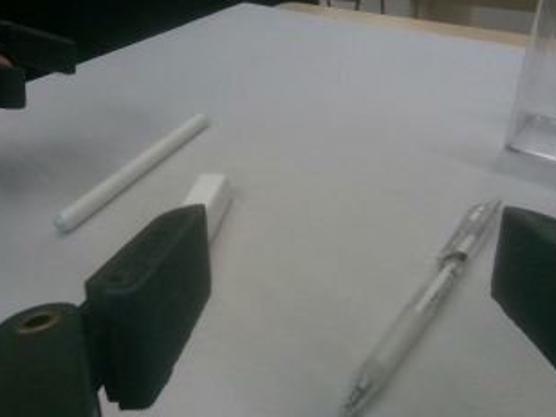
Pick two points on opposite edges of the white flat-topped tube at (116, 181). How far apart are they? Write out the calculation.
Actual size ≈ 14.1 cm
Edges: (58, 226), (203, 115)
Size in pixels = √((203 − 58)² + (226 − 115)²) = 183 px
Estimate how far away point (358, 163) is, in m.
0.279
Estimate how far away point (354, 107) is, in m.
0.342
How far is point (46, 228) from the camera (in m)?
0.259
